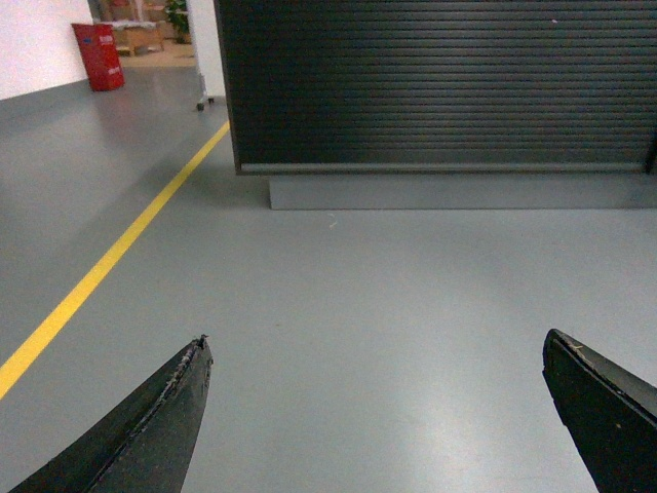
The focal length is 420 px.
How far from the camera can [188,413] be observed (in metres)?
0.088

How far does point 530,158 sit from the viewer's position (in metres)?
1.322

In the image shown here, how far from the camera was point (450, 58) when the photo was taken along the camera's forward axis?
1.185 m

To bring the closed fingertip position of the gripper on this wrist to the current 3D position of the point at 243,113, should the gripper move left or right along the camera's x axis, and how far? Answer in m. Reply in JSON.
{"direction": "left", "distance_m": 0.296}

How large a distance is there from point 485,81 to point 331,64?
1.494 feet

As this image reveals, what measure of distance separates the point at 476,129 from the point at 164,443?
1.354 metres

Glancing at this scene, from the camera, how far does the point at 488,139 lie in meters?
1.292

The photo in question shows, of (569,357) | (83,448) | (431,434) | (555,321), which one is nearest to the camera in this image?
(83,448)

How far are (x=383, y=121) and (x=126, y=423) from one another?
4.221 feet

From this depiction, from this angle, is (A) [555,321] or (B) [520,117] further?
(B) [520,117]

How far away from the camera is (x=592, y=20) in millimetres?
1137

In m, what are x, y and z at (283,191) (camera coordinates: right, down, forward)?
(-0.187, -0.223, 1.439)

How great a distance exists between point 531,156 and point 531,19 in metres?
0.393

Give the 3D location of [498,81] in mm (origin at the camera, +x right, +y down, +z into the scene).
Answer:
(473, -514, 1214)

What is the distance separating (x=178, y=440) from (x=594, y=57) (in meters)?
1.472

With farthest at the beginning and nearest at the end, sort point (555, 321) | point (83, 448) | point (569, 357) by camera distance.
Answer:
point (555, 321)
point (569, 357)
point (83, 448)

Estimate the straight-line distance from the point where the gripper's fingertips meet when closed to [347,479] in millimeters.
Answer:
644

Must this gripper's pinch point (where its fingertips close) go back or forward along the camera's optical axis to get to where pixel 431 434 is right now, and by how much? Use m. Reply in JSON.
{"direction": "forward", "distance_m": 0.617}

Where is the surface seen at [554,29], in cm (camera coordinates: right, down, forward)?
(60.6, -63.4, 114.7)

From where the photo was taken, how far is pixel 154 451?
76 mm

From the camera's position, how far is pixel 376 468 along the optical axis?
0.667m

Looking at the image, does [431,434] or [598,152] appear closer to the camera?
[431,434]

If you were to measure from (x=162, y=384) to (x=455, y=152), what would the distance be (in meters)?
1.344

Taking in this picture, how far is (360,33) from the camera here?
45.48 inches

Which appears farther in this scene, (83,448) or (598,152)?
(598,152)

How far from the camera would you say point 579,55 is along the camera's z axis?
3.871ft

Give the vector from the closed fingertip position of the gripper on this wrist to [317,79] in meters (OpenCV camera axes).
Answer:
(-0.068, -0.541, 1.112)
